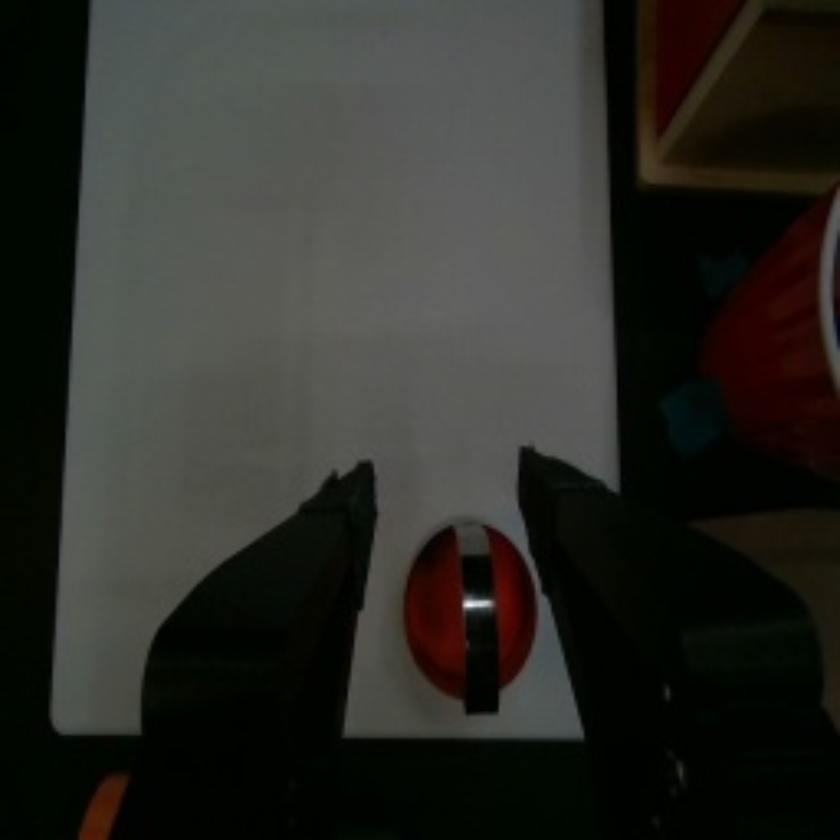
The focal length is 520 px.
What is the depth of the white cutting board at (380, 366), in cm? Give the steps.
Actual span ~ 26.7 cm
Edge pixels: (72, 361), (610, 370)
Apparent span = sqrt((610 - 72)**2 + (370 - 361)**2) = 538 px
Distance = focal length * actual span / apparent span = 520 * 26.7 / 538 = 25.8 cm
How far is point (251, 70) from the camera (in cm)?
26.3
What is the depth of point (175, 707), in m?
0.070
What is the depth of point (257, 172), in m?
0.260
